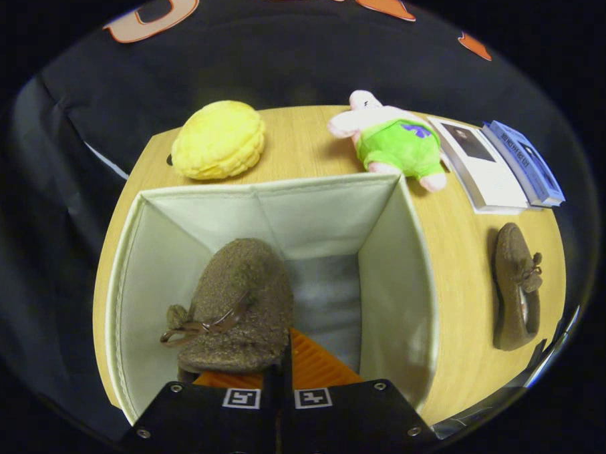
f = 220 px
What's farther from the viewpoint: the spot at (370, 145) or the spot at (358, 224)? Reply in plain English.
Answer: My answer is the spot at (370, 145).
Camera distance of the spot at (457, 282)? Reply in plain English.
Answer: Around 25.3 cm.
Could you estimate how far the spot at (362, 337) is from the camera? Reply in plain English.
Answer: It's about 21.7 cm away.
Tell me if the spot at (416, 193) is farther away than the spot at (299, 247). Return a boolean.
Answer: True
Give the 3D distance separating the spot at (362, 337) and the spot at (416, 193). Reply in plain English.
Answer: 25.9 cm or so.
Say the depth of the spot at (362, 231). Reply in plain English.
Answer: Approximately 19.5 cm.
